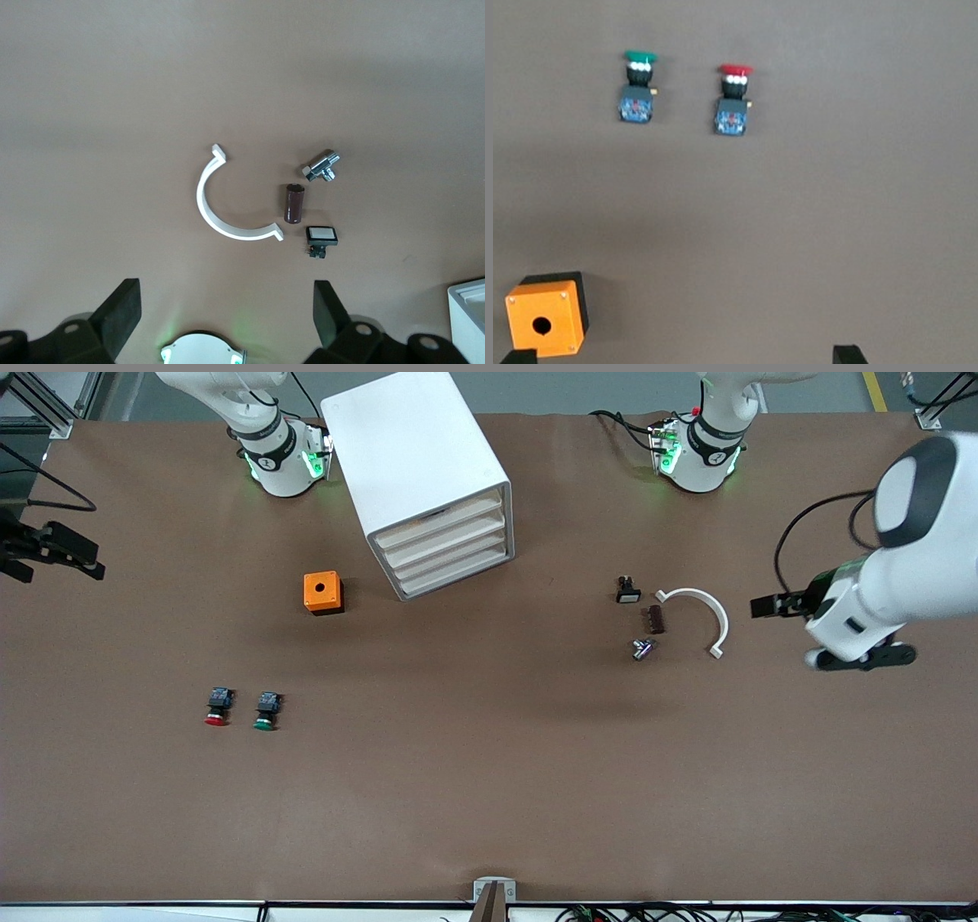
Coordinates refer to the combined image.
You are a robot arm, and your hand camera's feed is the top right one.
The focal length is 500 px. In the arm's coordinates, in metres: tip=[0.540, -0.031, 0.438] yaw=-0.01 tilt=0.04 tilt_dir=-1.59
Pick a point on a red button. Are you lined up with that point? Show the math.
Red button: at (732, 101)
Where the gripper would land: (706, 166)
Offset right in the picture ≈ 0.030 m
Offset up in the picture ≈ 0.077 m
Picture right, in the arm's axes = (cos(yaw), sin(yaw)) = (cos(-0.01), sin(-0.01)) = (1.000, -0.010)
Picture up, in the arm's axes = (-sin(yaw), cos(yaw)) = (0.010, 1.000)
Move = offset right × picture right + offset up × picture up = 0.030 × (1.000, -0.010) + 0.077 × (0.010, 1.000) = (0.031, 0.077) m
Goal = tip + move = (0.540, -0.031) + (0.031, 0.077) = (0.571, 0.046) m
Length of the move = √(0.031² + 0.077²) = 0.083 m
Lined up (within 0.02 m)? 0.083 ≥ 0.02, so no
